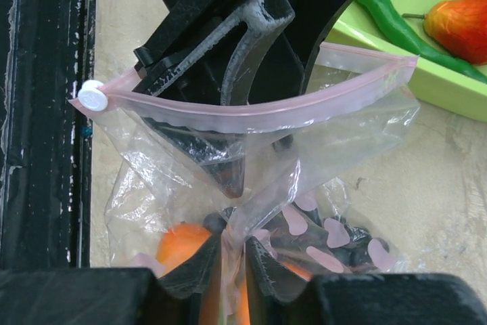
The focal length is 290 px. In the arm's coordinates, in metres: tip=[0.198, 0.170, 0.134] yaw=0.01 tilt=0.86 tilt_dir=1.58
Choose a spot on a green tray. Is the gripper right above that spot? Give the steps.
Green tray: at (444, 88)
Going straight down, the gripper lands at: (233, 222)
Offset right in the image ≈ 0.167 m
Offset up in the image ≈ 0.106 m
Image right, in the arm's axes = (cos(yaw), sin(yaw)) = (cos(0.01), sin(0.01)) = (1.000, 0.010)
Image up, in the arm's axes = (-sin(yaw), cos(yaw)) = (-0.010, 1.000)
Move = offset right * image right + offset up * image up = 0.167 * (1.000, 0.010) + 0.106 * (-0.010, 1.000) = (0.166, 0.108) m
Goal = tip + move = (0.198, 0.170) + (0.166, 0.108) = (0.364, 0.278) m
Distance to move = sqrt(0.166^2 + 0.108^2) = 0.198 m
Lined up (within 0.02 m)? 0.198 >= 0.02, so no
